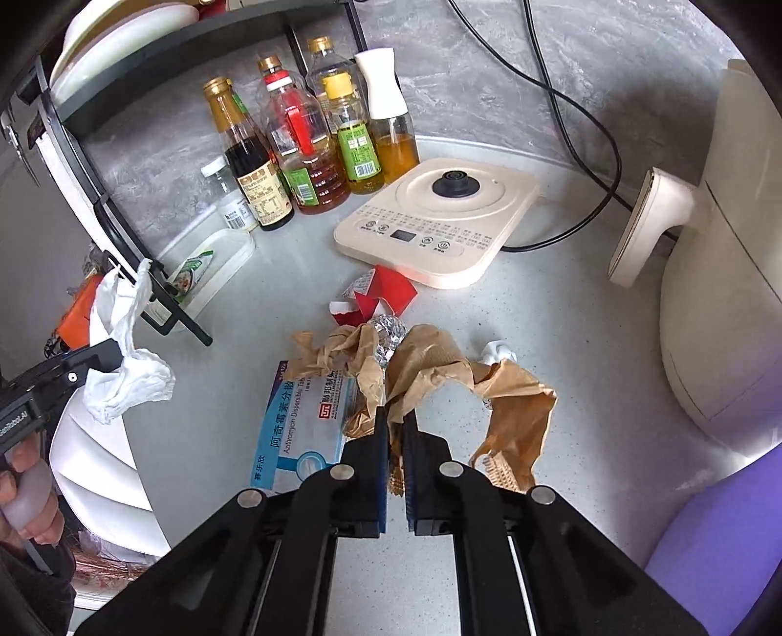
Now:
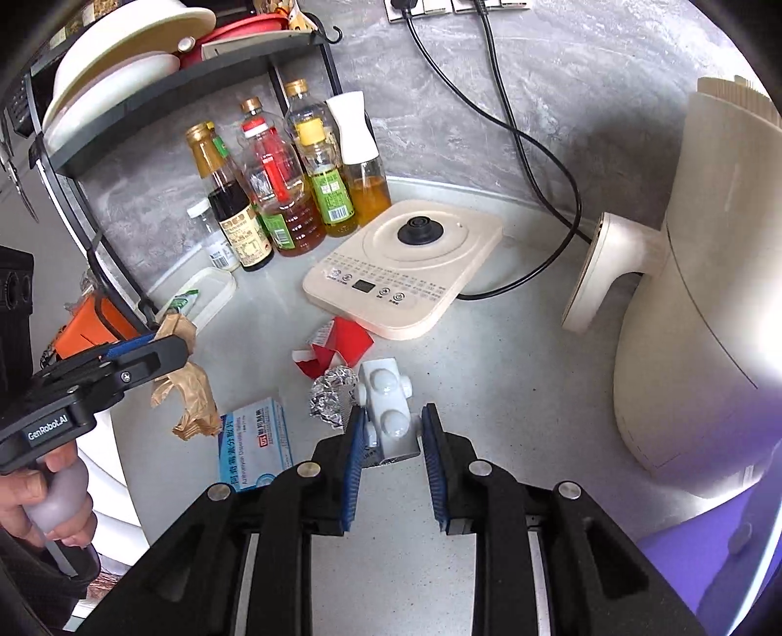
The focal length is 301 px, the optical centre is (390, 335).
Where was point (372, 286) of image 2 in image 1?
[412, 236]
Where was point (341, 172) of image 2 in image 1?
[368, 127]
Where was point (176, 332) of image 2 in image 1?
moved
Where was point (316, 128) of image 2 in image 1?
[344, 82]
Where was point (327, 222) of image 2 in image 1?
[353, 178]
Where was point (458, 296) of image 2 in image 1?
[503, 247]
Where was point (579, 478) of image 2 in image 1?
[637, 432]
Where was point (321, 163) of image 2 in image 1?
[347, 118]
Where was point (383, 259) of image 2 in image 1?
[420, 210]
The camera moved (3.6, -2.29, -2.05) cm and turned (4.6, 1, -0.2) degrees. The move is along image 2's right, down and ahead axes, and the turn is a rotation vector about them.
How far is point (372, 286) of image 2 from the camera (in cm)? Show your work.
Same point in image 1: (412, 236)
Lens distortion: small
Without the rotation = (412, 236) rotated by (-4.6, -1, 0.2) degrees = (407, 262)
Disparity in x = 407 - 372 = 35 px
Pixels from centre = 407 - 390 = 17 px
Depth = (focal length × move right - pixels from centre × move ahead) / disparity = (301 × 3.6 - 17 × (-2.05)) / 35 = (1083.6 - (-34.85)) / 35 = 1118.45 / 35 = 32.0 cm
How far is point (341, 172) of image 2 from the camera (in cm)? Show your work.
Same point in image 1: (368, 127)
Lens distortion: too large to triangulate
Depth by eye ≈ 38.5 cm
